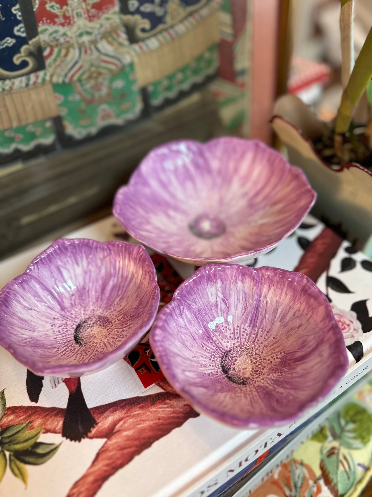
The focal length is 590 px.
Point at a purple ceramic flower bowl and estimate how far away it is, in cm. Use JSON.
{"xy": [213, 200], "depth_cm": 48.1}
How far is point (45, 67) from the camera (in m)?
0.423
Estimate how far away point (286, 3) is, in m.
0.476
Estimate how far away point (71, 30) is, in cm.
41.9
